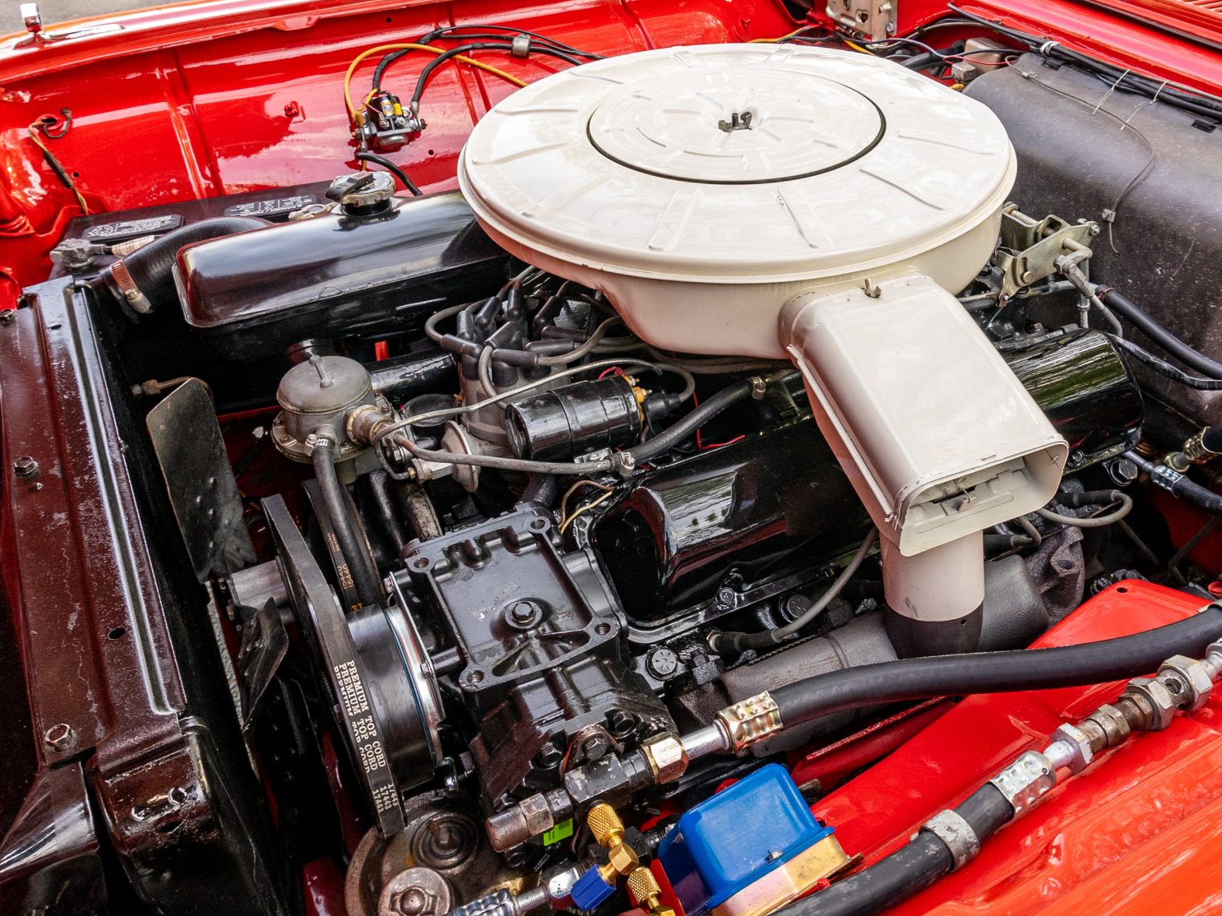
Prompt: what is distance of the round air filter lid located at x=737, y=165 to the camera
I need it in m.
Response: ~0.811 m

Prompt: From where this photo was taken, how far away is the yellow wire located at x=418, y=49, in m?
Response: ~1.311 m

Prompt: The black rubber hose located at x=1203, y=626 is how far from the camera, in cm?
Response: ~68.8 cm

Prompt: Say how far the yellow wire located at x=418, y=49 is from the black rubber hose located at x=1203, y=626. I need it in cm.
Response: ~101.3 cm

